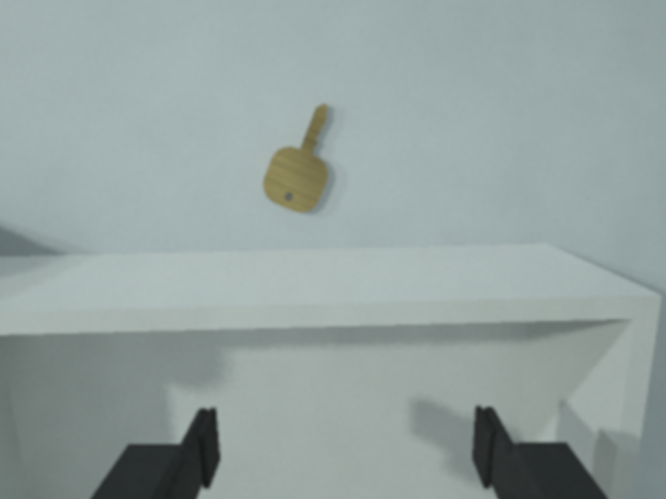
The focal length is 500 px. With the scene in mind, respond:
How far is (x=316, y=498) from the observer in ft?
0.87

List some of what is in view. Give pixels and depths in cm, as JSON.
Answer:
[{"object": "bin", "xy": [291, 403], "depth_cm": 25.4}, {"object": "key", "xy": [298, 170], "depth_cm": 23.0}]

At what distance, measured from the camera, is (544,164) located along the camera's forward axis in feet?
0.77

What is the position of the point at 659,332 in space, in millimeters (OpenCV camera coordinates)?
(166, 43, 252)

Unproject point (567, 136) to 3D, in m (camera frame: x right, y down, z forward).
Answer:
(0.107, -0.051, 0.232)

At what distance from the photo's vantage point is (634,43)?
0.22m

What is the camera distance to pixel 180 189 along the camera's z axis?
0.770 feet

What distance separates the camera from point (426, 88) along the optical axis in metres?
0.23

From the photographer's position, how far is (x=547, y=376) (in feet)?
0.73

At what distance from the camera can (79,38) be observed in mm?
221

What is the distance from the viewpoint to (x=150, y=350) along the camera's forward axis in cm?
24.7
